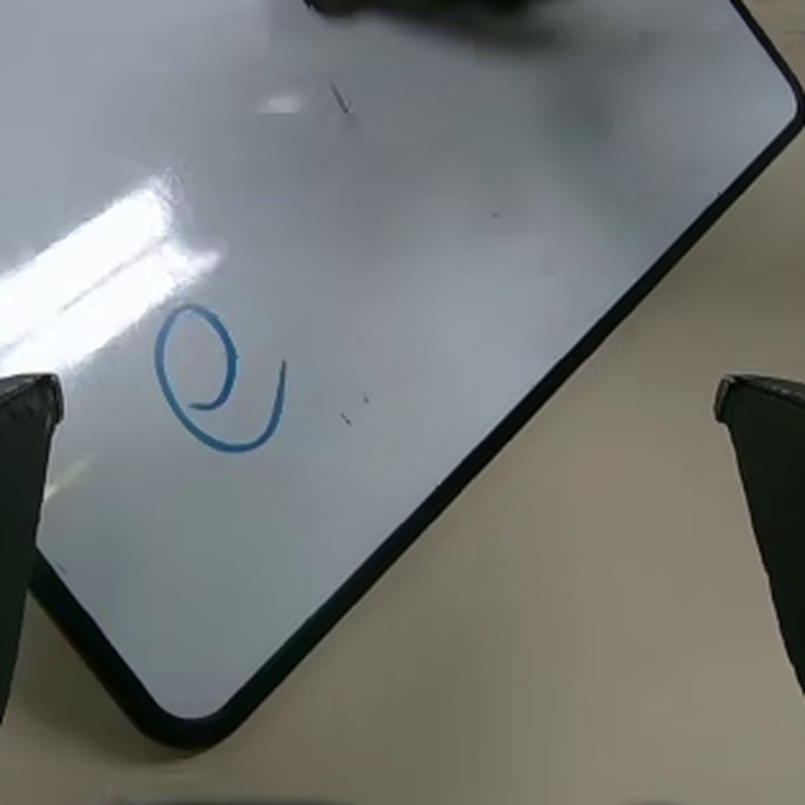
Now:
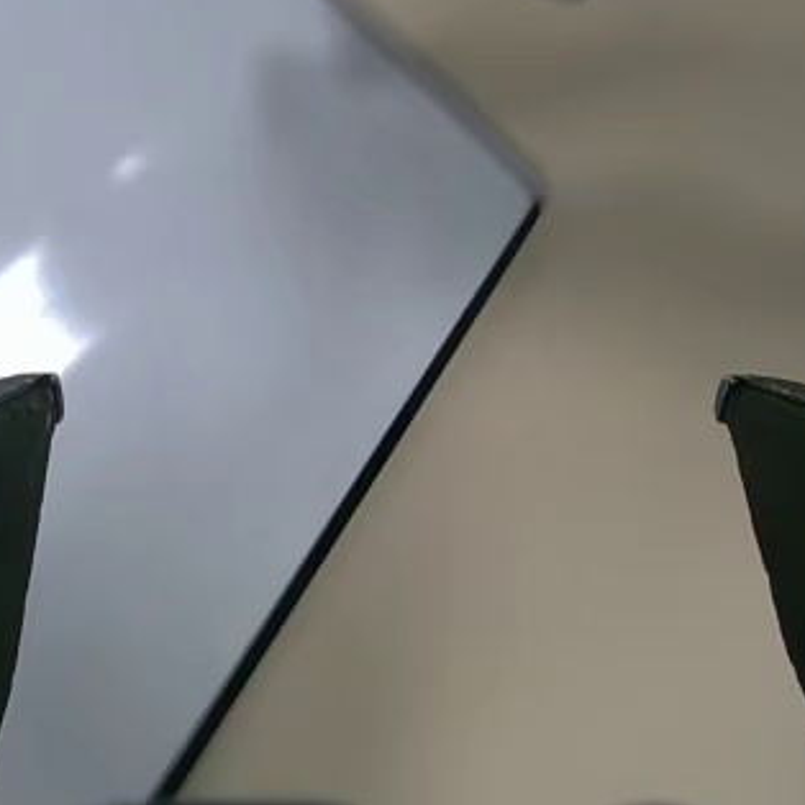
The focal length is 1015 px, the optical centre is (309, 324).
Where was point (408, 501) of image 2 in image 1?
[630, 341]
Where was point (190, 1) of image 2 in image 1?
out of view
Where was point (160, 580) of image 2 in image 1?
[380, 329]
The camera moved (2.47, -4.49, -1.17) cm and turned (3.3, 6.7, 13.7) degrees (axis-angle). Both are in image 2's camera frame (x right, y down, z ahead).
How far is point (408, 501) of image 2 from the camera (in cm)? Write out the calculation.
In image 1: (630, 341)
Lens distortion: small
Corrected for the turn = (630, 341) rotated by (-3.3, -6.7, -13.7) degrees = (507, 337)
Disparity in y = 337 - 501 = -164 px
Pixels from centre = 337 - 324 = 13 px
Depth = (focal length · move down - pixels from centre · move ahead) / disparity = (1015 · (-4.49) - 13 · (-1.17)) / (-164) = (-4557.35 - (-15.21)) / (-164) = -4542.14 / (-164) = 27.7 cm
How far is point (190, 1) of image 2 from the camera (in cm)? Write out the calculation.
In image 1: out of view, so can't triangulate
Depth ≈ 32.2 cm
